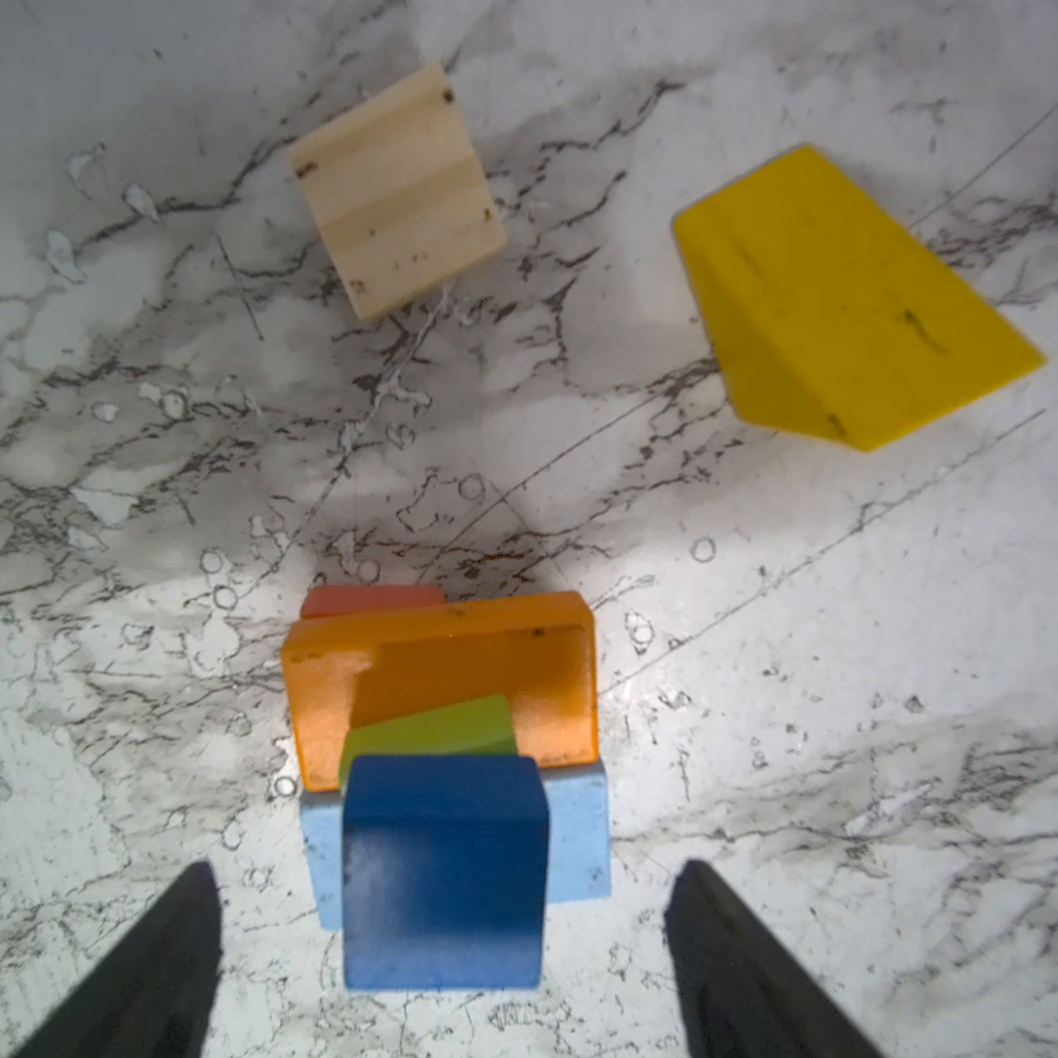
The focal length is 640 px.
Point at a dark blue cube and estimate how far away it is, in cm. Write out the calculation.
Position in the image: (445, 870)
Edge pixels: (341, 873), (547, 871)
Size in the image = sqrt((547 - 341)^2 + (873 - 871)^2) = 206 px
Real size: about 3.0 cm
Depth = focal length * real size / size in the image = 640 * 3.0 / 206 = 9.3 cm
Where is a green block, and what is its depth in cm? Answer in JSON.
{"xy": [433, 732], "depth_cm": 11.1}
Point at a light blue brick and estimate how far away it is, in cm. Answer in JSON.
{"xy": [578, 842], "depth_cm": 12.7}
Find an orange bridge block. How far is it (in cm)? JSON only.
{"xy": [449, 663], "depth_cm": 11.7}
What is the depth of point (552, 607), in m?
0.121
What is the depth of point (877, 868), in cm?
16.6
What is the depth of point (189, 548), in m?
0.141
